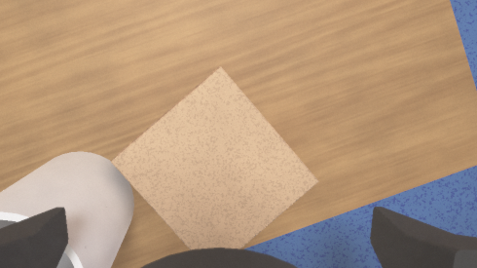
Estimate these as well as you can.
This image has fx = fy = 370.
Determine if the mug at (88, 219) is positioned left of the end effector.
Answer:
Yes
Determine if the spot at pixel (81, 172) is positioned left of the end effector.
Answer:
Yes
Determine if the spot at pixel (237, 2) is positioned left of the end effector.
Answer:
No
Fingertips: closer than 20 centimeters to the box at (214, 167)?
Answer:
Yes
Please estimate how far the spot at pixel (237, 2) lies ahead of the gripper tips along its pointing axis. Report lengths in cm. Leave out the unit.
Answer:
12
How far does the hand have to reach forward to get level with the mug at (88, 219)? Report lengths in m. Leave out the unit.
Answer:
0.03
